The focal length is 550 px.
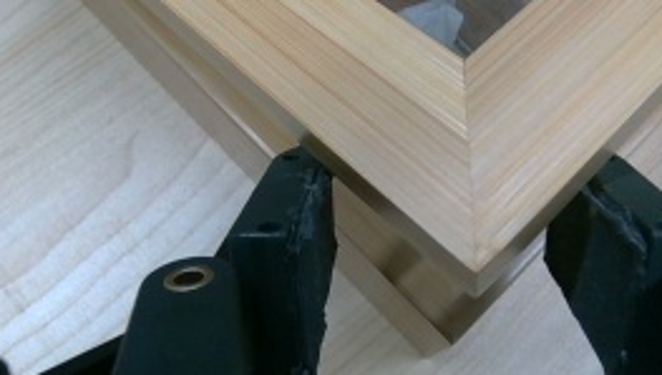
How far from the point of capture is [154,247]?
0.678ft

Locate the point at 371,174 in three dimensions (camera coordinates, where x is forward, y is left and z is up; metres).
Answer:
(0.088, -0.007, 0.002)

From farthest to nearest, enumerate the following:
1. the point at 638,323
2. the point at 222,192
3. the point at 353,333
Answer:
1. the point at 222,192
2. the point at 353,333
3. the point at 638,323

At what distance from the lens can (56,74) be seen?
0.773 feet

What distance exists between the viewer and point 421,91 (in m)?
0.092

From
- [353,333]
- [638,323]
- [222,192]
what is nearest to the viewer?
[638,323]

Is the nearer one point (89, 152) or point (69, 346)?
point (69, 346)

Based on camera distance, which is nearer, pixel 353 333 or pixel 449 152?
pixel 449 152

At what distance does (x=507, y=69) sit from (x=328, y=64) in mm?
31

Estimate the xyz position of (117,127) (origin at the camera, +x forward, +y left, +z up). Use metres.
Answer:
(0.225, 0.082, 0.023)

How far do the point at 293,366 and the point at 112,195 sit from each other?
15.3 cm

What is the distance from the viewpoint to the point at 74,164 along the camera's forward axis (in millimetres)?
221

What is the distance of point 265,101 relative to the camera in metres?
0.103

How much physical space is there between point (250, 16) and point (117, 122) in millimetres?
140

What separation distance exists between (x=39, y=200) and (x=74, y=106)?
39 mm

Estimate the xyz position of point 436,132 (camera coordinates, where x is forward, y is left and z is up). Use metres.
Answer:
(0.089, -0.017, 0.009)

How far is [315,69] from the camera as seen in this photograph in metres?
0.097

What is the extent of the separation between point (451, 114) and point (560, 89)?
0.019 m

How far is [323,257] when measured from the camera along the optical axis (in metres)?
0.096

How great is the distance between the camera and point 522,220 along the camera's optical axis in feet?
0.265

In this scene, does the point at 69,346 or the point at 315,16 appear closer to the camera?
the point at 315,16

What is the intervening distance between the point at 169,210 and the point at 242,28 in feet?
0.401

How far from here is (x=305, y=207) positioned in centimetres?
8.7
